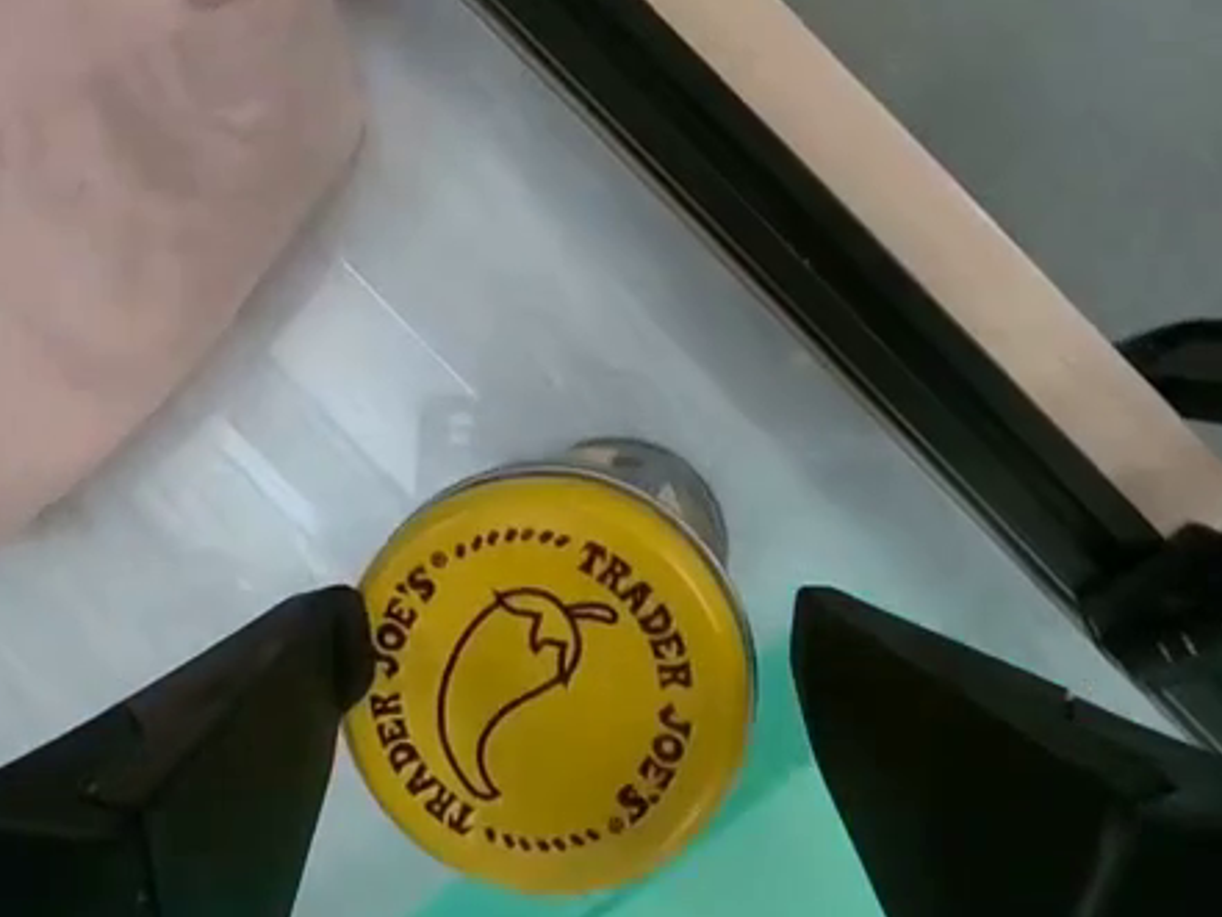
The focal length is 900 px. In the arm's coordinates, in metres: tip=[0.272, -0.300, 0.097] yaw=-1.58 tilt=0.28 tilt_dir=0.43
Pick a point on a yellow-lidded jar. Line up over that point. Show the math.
Yellow-lidded jar: pixel (550, 674)
Where the gripper would land: (580, 624)
Gap right in the picture ≈ -0.003 m
Gap up in the picture ≈ -0.003 m
Picture right, in the arm's axes = (cos(yaw), sin(yaw)) = (cos(-1.58), sin(-1.58)) = (-0.009, -1.000)
Picture up, in the arm's axes = (-sin(yaw), cos(yaw)) = (1.000, -0.009)
Move = gap right × picture right + gap up × picture up = -0.003 × (-0.009, -1.000) + (-0.003) × (1.000, -0.009) = (-0.003, 0.003) m
New position = tip + move = (0.272, -0.300) + (-0.003, 0.003) = (0.269, -0.297) m
Length of the move = √((-0.003)² + 0.003²) = 0.004 m
Lined up already (within 0.02 m)? 0.004 < 0.02, so yes
